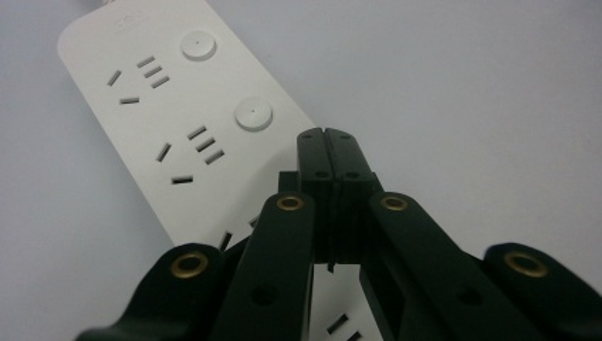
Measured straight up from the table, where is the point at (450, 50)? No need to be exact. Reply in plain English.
It's 0 centimeters up.
